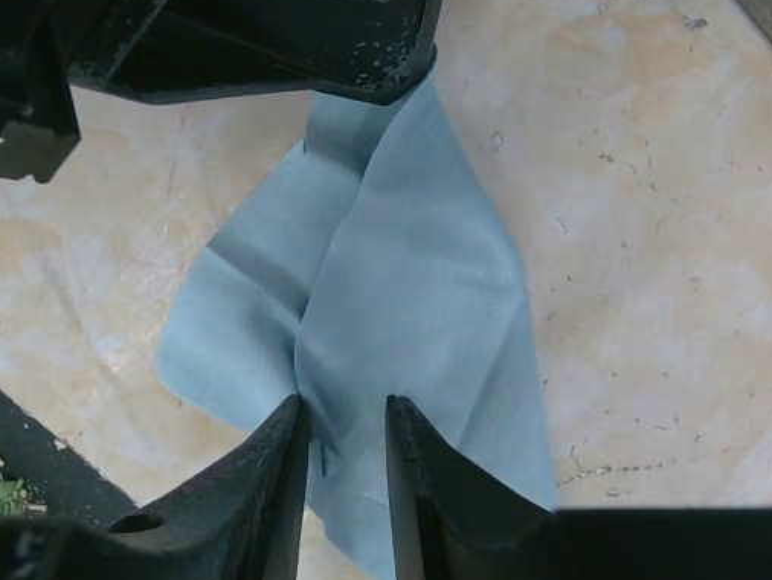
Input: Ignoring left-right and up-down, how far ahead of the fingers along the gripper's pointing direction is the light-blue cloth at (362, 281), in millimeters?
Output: 24 mm.
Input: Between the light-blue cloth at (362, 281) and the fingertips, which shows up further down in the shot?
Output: The fingertips.
